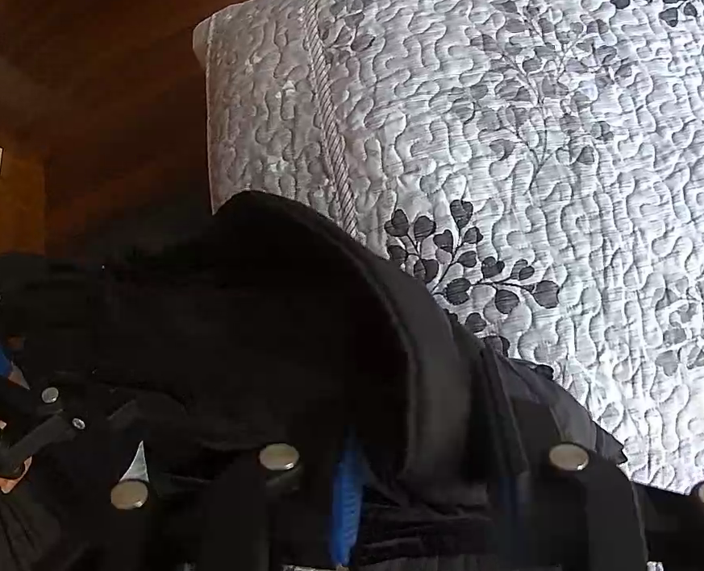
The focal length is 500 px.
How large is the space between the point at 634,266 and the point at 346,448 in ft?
1.289

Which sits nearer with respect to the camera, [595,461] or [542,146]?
[595,461]

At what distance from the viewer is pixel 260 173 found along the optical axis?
1.627 feet

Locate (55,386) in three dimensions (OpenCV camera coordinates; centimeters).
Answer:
(-10.8, 3.8, 15.4)

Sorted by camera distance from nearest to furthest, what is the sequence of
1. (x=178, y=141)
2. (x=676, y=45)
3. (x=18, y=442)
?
1. (x=18, y=442)
2. (x=676, y=45)
3. (x=178, y=141)

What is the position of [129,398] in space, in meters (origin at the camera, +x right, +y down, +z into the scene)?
(-0.078, 0.040, 0.158)

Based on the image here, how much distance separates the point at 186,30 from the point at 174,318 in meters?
1.370

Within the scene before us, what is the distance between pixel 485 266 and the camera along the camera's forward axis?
42.1cm

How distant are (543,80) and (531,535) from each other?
1.513ft

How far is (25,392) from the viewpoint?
0.483ft

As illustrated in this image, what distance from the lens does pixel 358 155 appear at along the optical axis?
467 mm

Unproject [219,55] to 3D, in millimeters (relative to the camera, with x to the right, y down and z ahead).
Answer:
(-170, -275, 547)

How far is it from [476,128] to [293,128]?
0.623 ft

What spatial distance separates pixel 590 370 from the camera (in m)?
0.390

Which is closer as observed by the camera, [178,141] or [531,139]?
[531,139]

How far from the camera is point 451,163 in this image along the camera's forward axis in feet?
1.442

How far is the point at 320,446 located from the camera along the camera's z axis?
0.089 m

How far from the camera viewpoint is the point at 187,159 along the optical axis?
1151 millimetres

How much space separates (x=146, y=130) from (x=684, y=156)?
1243 mm

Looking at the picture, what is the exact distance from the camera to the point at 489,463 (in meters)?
0.084

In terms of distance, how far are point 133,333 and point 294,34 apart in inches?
17.68

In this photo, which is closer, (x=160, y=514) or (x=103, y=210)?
(x=160, y=514)

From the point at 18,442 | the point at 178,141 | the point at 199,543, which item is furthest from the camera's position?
the point at 178,141
